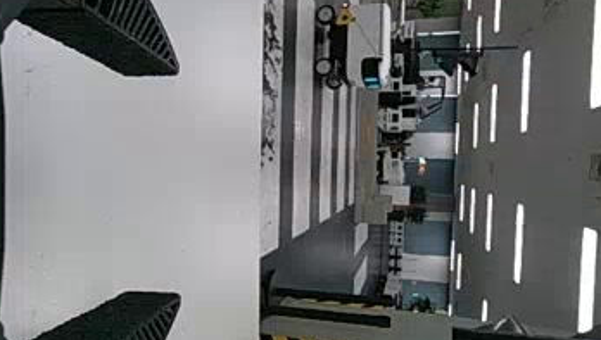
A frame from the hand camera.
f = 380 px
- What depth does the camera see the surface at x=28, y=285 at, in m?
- ~0.25 meters
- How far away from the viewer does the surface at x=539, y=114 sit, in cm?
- ~513 centimeters
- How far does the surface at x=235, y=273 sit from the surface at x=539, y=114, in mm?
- ~5827 millimeters
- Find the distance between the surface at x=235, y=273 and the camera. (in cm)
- ~54 centimeters
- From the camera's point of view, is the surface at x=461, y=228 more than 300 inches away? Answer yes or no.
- yes
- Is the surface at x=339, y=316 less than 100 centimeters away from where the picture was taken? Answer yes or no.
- no
